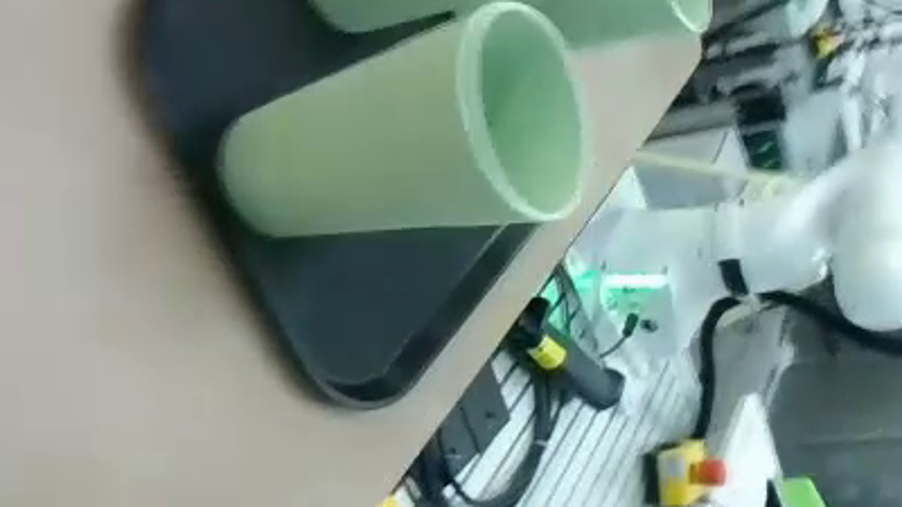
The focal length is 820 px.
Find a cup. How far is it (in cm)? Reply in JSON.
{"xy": [452, 129], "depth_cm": 27.5}
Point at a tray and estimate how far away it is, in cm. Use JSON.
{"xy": [361, 309], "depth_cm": 43.3}
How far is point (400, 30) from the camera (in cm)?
47.0
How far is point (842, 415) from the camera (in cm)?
320.6
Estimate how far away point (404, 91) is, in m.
0.288
